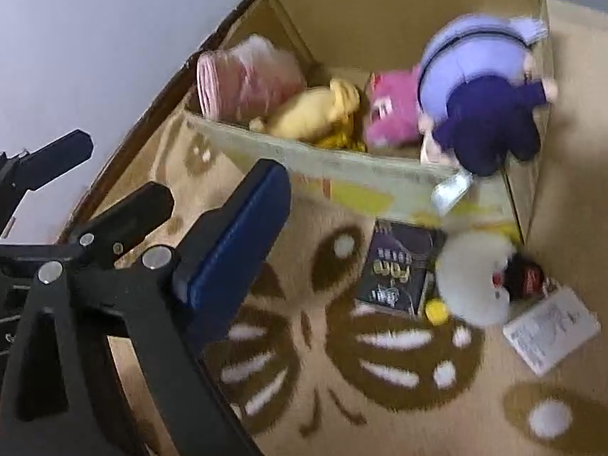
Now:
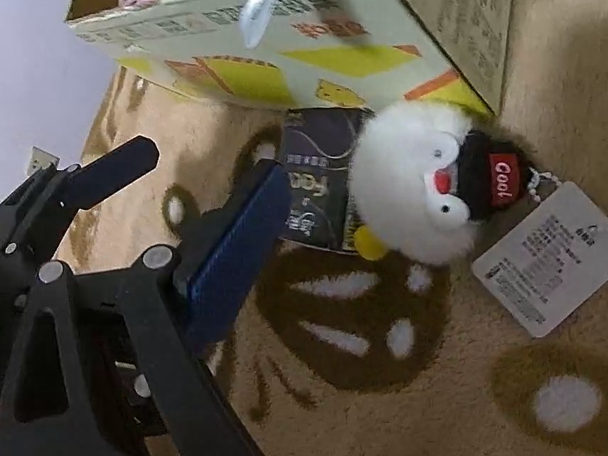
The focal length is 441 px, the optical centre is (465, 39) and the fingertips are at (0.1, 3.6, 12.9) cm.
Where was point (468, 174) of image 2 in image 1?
[510, 277]
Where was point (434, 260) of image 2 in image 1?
[482, 324]
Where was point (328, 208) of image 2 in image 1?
[410, 289]
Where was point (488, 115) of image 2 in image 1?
[520, 242]
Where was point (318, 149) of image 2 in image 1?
[404, 249]
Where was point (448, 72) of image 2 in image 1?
[511, 221]
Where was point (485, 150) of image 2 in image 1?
[522, 264]
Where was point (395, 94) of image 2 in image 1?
[467, 225]
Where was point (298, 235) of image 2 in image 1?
[380, 303]
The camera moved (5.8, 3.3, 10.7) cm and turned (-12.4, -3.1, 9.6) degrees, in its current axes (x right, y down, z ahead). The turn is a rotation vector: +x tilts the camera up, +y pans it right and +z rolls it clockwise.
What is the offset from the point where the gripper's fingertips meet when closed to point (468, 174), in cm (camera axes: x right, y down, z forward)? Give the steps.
In image 1: (510, 277)
Lens distortion: too large to triangulate
Depth by eye ≈ 14.7 cm
Right of the camera = (x - centre x) * depth / focal length = (468 - 465) * 14.7 / 441 = 0.1 cm
Down from the camera = (y - centre y) * depth / focal length = (174 - 39) * 14.7 / 441 = 4.5 cm
From the fingertips = (right, down, depth) - fingertips = (0.1, 4.5, 14.7) - (0.1, 3.6, 12.9) = (0.0, 0.9, 1.8) cm
Between the fingers? maybe
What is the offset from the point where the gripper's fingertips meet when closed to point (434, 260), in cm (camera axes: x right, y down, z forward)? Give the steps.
In image 1: (482, 324)
Lens distortion: too large to triangulate
Depth by eye ≈ 14.3 cm
Right of the camera ≈ -1.1 cm
Down from the camera ≈ 7.9 cm
From the fingertips = (right, down, depth) - fingertips = (-1.1, 7.9, 14.3) - (0.1, 3.6, 12.9) = (-1.2, 4.3, 1.4) cm
Between the fingers? no
